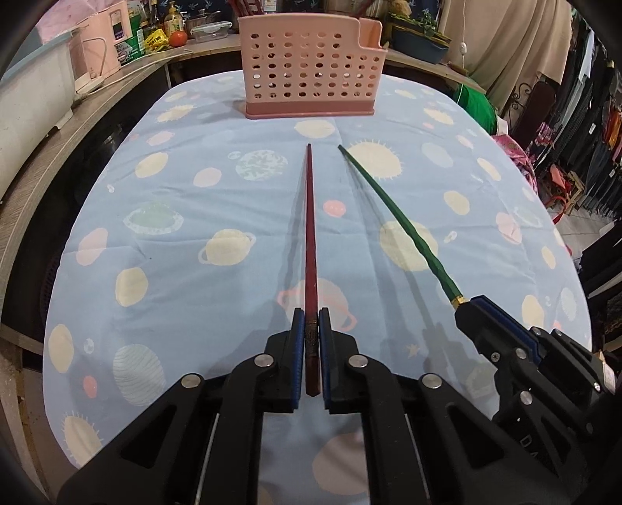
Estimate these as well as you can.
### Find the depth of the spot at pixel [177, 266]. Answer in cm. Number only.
16.2

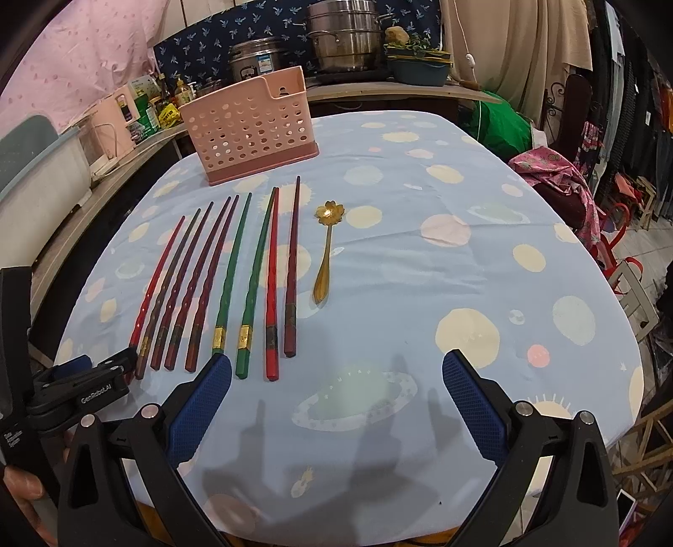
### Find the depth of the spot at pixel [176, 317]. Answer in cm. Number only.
20.2

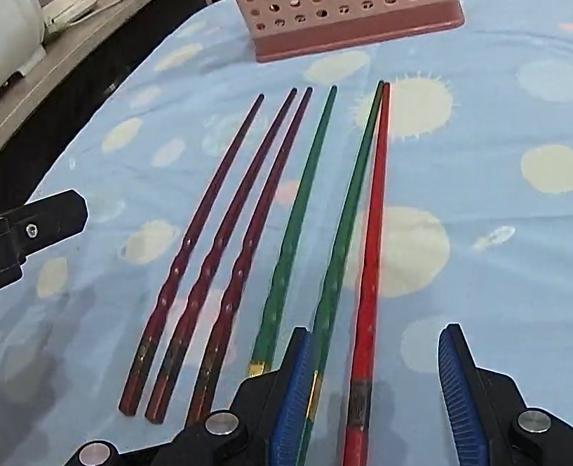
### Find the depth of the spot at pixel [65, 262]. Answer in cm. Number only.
28.1

